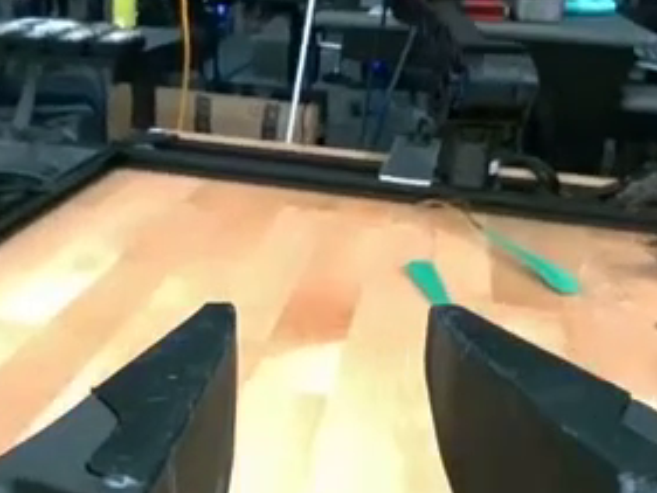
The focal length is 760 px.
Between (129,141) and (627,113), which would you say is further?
(627,113)

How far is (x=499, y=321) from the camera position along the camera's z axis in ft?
1.767

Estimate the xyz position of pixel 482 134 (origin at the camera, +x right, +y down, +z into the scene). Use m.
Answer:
(0.146, -0.109, 0.744)

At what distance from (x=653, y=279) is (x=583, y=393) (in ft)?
1.974

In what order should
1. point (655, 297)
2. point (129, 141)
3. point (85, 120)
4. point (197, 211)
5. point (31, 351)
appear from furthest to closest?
1. point (85, 120)
2. point (129, 141)
3. point (197, 211)
4. point (655, 297)
5. point (31, 351)

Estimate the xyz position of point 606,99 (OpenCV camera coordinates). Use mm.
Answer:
(366, -197, 1040)

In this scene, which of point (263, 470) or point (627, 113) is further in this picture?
point (627, 113)

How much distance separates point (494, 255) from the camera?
0.647 m

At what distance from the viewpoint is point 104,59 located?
200.7 cm

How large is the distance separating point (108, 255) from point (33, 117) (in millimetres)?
2711

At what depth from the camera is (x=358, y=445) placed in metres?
0.396

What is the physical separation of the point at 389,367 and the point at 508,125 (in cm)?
35.6

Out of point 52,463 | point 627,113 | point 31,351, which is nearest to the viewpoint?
point 52,463

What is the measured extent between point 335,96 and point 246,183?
343 mm

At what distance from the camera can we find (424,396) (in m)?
0.444

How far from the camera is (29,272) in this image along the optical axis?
541 mm

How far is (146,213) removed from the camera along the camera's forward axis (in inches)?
26.48

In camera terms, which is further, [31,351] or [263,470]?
[31,351]

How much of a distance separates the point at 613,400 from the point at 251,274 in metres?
0.505

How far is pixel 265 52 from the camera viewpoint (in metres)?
3.393

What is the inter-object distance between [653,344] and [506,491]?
1.598ft

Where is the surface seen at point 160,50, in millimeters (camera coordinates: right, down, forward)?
(-507, -589, 2208)

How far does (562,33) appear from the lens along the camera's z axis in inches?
39.84
